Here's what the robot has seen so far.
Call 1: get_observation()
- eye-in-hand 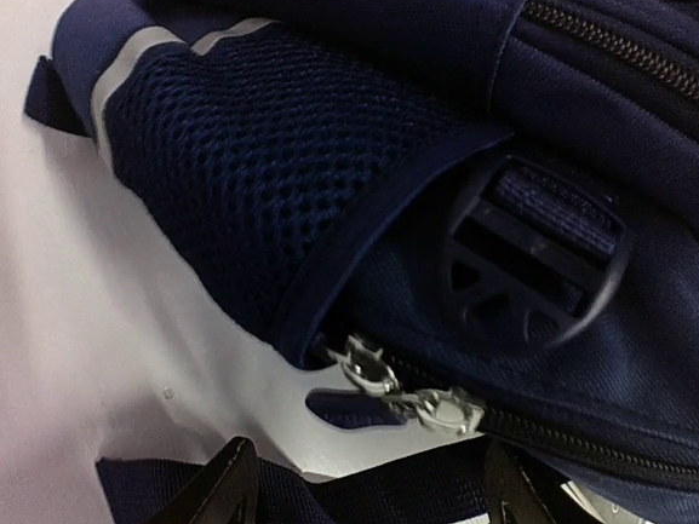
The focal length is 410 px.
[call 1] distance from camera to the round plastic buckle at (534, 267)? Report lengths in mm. 70 mm
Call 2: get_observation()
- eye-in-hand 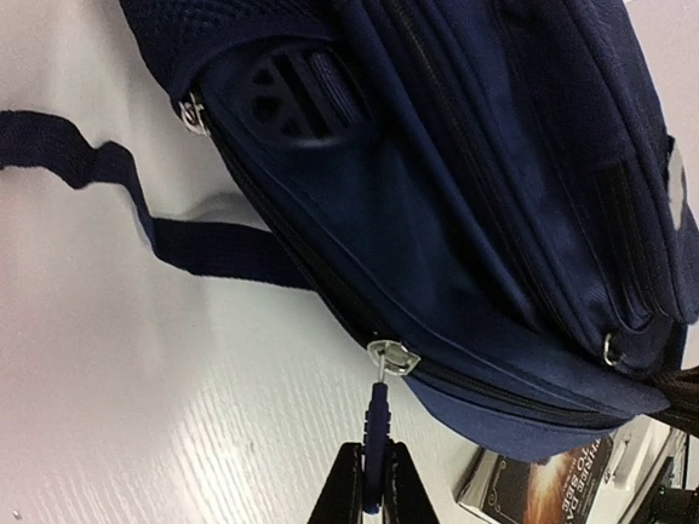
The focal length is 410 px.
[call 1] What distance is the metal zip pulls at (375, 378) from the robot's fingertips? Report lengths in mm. 30 mm
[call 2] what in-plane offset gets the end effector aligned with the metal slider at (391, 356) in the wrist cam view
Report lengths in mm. 3 mm to the right, then 16 mm up
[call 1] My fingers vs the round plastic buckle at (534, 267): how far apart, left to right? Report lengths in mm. 28 mm to the right
